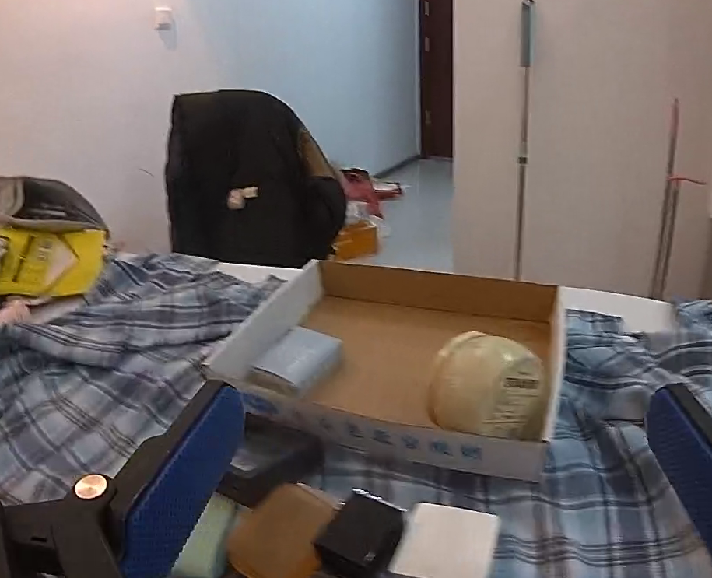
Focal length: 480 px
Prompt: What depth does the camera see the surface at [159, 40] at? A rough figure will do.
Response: ~1.8m

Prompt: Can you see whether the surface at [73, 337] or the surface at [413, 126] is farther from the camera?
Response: The surface at [413, 126]

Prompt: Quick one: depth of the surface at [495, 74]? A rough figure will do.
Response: ~1.4m

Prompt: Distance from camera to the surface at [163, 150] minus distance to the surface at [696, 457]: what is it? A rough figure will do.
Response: ~1.9m

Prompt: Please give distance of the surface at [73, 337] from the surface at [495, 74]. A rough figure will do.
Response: ~1.5m

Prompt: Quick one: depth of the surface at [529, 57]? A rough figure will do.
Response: ~1.4m

